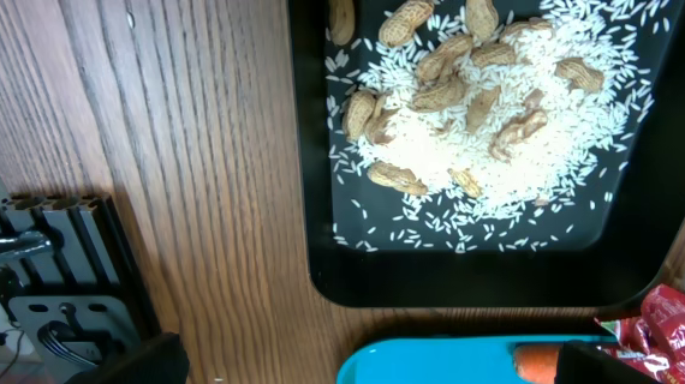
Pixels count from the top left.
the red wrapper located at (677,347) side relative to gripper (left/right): right
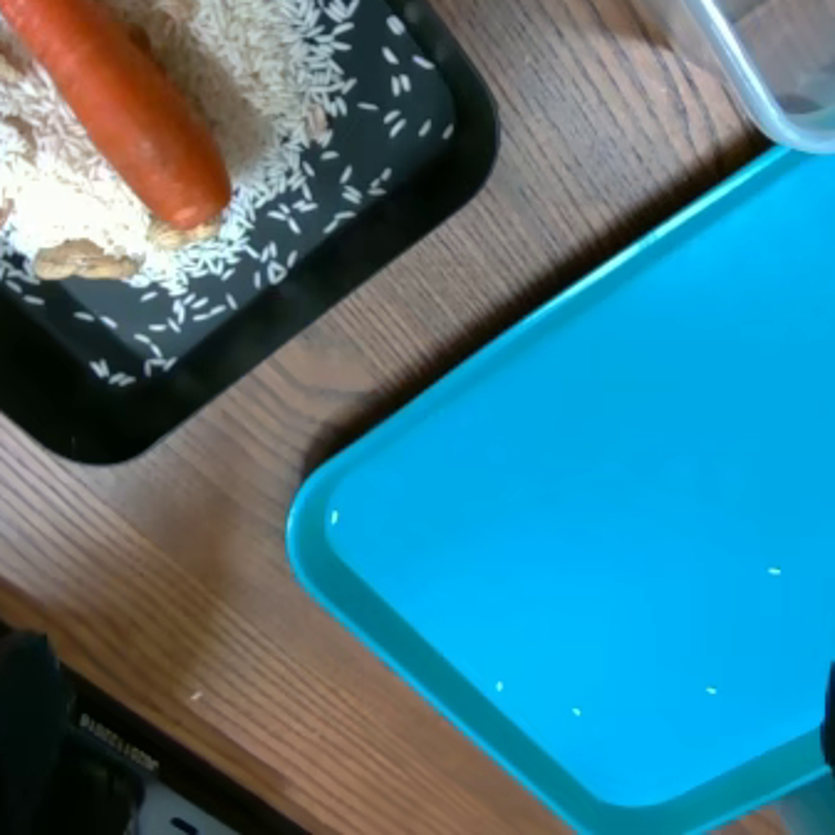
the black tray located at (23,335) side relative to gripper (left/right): left
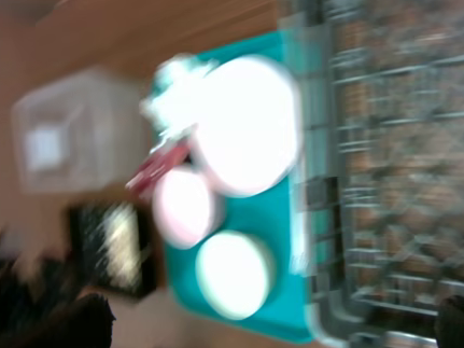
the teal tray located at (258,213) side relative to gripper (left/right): left
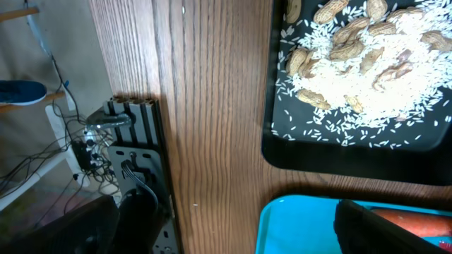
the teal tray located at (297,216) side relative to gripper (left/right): right
